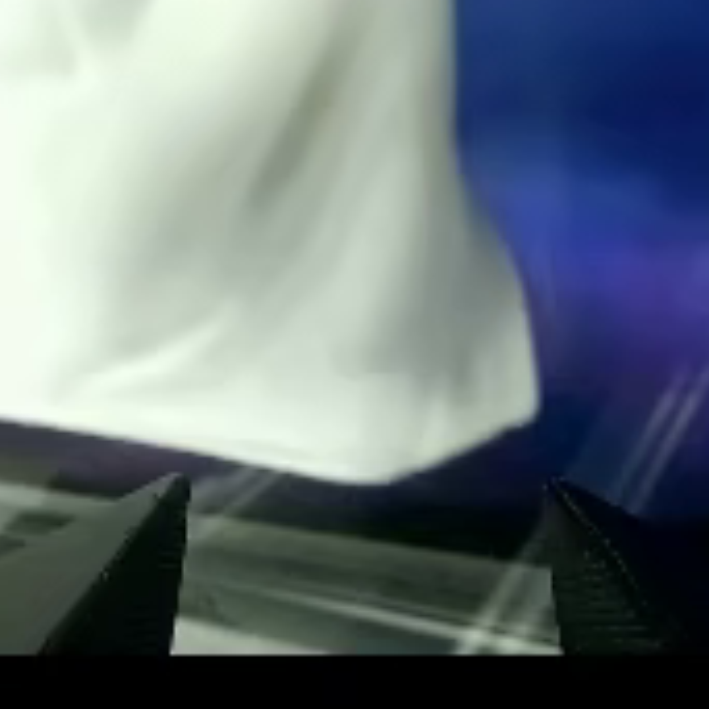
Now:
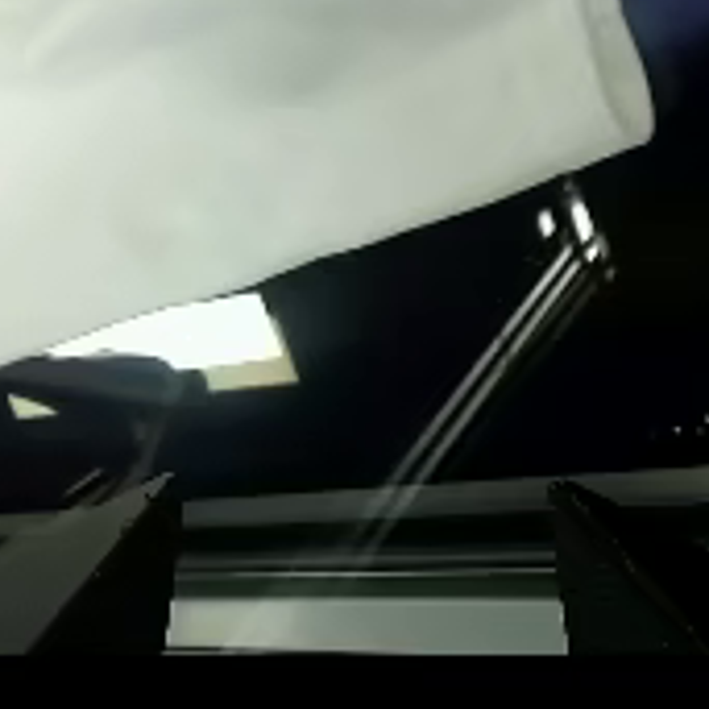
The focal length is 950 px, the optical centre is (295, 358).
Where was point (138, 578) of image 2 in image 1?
on the gripper
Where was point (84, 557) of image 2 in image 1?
on the gripper
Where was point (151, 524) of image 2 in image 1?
on the gripper
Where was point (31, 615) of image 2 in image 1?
on the gripper
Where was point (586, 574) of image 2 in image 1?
on the gripper
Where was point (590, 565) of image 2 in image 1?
on the gripper
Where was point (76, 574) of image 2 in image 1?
on the gripper
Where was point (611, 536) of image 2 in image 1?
on the gripper
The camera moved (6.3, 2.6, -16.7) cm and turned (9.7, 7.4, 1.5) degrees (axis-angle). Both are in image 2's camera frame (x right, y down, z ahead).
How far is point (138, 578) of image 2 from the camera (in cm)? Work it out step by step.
Match in image 1: it moves with the camera, so can't triangulate
Depth by eye ≈ 14.6 cm
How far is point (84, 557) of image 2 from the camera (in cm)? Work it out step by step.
Match in image 1: it moves with the camera, so can't triangulate
Depth by eye ≈ 12.9 cm
